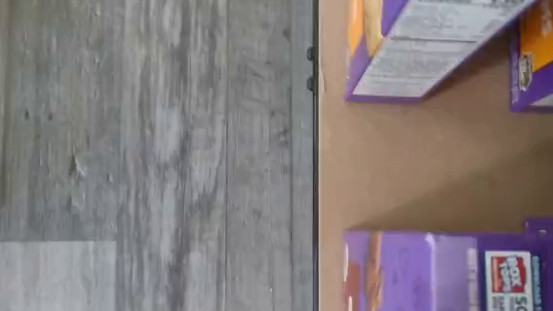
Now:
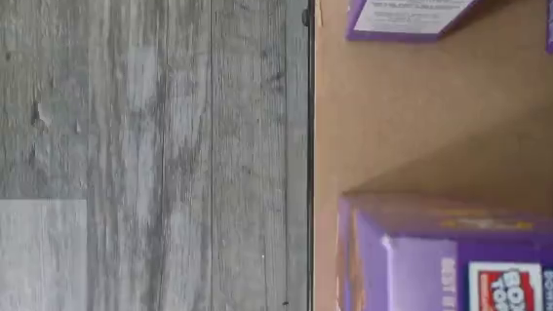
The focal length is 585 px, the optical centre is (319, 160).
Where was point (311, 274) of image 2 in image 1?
[317, 301]
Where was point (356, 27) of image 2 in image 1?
[354, 92]
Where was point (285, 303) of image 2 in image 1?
out of view
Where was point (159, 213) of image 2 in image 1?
[179, 253]
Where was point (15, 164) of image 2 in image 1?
[53, 210]
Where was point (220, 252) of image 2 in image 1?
[234, 286]
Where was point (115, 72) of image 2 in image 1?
[144, 130]
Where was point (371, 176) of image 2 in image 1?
[367, 216]
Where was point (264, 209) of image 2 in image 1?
[273, 248]
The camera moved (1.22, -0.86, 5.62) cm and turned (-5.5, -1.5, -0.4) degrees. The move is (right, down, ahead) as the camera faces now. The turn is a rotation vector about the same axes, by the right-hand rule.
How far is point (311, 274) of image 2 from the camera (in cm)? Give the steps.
In image 1: (317, 301)
Lens distortion: small
Corrected for the turn = (317, 301) rotated by (5.5, 1.5, 0.4) degrees = (331, 243)
Shift in y = 243 - 274 = -31 px
Pixels from centre = 243 - 160 = 83 px
Depth = (focal length · move down - pixels from centre · move ahead) / shift = (585 · (-0.86) - 83 · 5.62) / (-31) = (-503.1 - 466.46) / (-31) = -969.56 / (-31) = 31.3 cm
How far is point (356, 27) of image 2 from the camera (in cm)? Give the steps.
In image 1: (354, 92)
Lens distortion: small
Corrected for the turn = (354, 92) rotated by (5.5, 1.5, 0.4) degrees = (371, 34)
Shift in x = 371 - 356 = 15 px
Pixels from centre = 371 - 319 = 52 px
Depth = (focal length · move right - pixels from centre · move ahead) / shift = (585 · 1.22 - 52 · 5.62) / 15 = (713.7 - 292.24) / 15 = 421.46 / 15 = 28.1 cm
